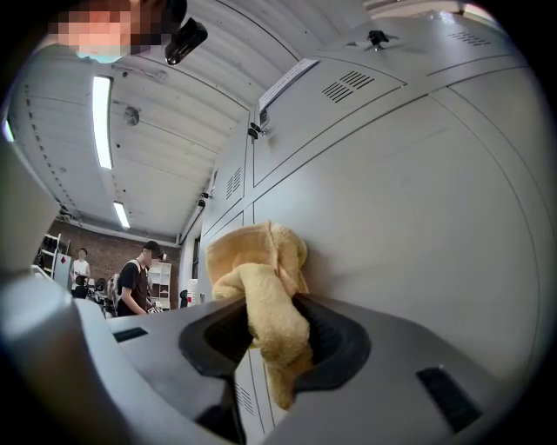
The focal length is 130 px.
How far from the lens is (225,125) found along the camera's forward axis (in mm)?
1264

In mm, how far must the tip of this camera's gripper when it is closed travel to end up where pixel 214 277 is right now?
59

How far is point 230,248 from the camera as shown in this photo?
0.116 meters

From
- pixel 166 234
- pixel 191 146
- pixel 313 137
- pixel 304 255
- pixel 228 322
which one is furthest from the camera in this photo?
pixel 166 234

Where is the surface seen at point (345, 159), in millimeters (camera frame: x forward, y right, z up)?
(109, 64, 63)

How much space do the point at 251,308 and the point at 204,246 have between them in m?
0.343

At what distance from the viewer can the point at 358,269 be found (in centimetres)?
8.4

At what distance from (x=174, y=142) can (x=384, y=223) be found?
2.108 meters

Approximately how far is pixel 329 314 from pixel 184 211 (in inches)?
135.53

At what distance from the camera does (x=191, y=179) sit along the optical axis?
1896mm

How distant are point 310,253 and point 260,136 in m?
0.276

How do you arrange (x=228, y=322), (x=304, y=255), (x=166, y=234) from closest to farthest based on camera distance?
(x=228, y=322) < (x=304, y=255) < (x=166, y=234)

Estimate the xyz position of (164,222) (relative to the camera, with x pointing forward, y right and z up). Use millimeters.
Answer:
(2864, -3003, 111)

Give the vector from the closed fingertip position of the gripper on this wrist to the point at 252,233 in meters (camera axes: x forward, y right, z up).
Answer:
(0.001, -0.014, 0.047)

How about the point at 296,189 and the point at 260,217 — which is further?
the point at 260,217

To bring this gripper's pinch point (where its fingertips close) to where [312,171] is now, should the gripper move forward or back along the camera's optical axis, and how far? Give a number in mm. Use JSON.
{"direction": "forward", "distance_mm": 28}

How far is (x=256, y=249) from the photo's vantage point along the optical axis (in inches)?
4.27

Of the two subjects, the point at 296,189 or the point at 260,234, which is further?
the point at 296,189

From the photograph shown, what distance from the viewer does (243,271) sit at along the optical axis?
0.319ft

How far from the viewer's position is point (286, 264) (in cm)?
10.2

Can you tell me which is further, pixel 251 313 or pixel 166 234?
pixel 166 234

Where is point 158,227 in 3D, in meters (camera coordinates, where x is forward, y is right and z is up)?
(3.040, -3.446, -0.030)

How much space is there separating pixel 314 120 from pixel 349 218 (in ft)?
0.492

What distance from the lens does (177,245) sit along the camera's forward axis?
3622 millimetres

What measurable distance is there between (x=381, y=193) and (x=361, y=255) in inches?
1.92

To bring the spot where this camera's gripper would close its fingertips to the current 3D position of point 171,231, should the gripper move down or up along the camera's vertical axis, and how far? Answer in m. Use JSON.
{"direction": "down", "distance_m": 0.114}

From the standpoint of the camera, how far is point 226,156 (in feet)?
1.394
